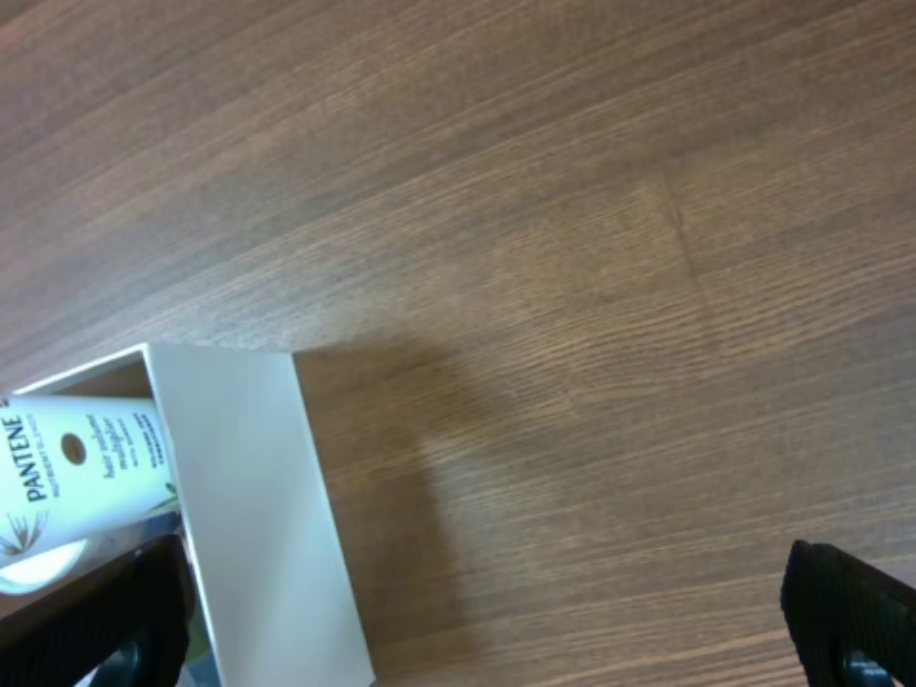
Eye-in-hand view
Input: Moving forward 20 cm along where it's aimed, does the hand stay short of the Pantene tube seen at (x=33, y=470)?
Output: No.
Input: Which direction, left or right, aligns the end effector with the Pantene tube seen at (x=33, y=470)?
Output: Left.
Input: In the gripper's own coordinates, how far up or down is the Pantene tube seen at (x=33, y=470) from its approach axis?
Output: 5.3 cm down.
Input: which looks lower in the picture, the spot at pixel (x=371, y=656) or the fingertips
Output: The spot at pixel (x=371, y=656).
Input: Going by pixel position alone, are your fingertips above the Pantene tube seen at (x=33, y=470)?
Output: No.
